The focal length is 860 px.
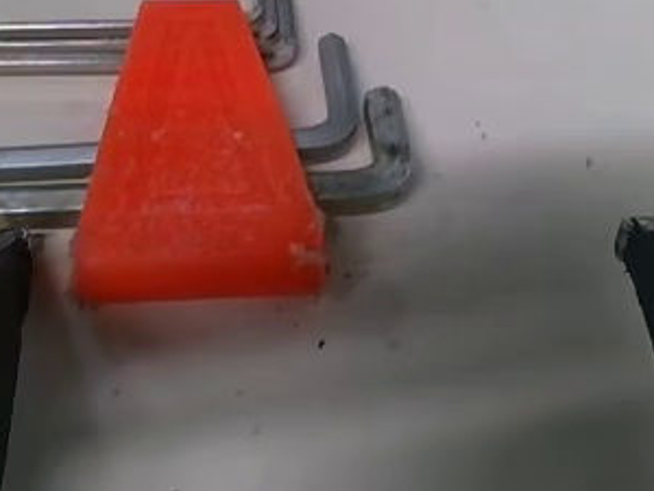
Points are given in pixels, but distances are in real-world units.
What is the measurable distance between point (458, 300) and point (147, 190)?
0.041 m

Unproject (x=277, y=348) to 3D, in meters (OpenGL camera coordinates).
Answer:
(-0.006, -0.012, -0.104)

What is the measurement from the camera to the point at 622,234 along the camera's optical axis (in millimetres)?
108

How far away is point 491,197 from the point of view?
0.391 ft

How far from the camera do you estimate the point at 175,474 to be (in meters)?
0.095

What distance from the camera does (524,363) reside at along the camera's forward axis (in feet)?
0.348

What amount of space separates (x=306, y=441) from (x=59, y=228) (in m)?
0.040

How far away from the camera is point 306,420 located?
3.94 inches

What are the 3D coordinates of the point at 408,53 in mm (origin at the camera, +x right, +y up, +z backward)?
(12, 29, -131)

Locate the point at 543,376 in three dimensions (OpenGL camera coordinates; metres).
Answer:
(0.025, -0.015, -0.105)

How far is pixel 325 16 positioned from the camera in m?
0.132

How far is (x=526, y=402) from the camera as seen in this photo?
10.3 centimetres

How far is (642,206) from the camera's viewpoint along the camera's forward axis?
0.122m

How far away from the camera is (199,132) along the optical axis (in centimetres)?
10.1

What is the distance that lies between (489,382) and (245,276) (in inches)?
1.28

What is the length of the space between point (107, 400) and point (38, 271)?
19mm

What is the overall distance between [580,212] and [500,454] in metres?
0.037

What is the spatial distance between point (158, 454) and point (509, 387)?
0.042 m
